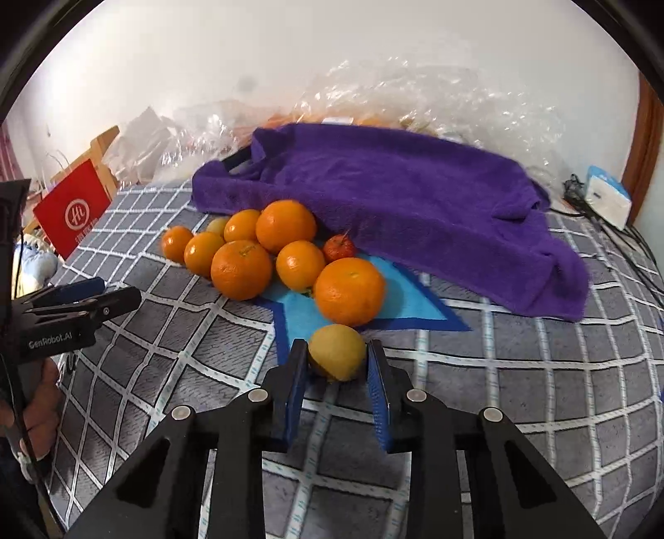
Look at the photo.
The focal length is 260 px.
> How far away from the viewer does the spot at pixel (469, 187) sit?
239 mm
> how far is the spot at pixel (237, 206) from the spot at pixel (469, 187) in real life
239 mm
> Depth of the spot at pixel (446, 200) from the viewer?
216 mm
> Give me the range from the camera to the spot at pixel (452, 110).
298 mm
> Work out how far the spot at pixel (317, 145) is from the camera's viewpoint.
322 mm
> Is the spot at pixel (237, 206) nearer the camera than the spot at pixel (379, 325) is? Yes or no?
no
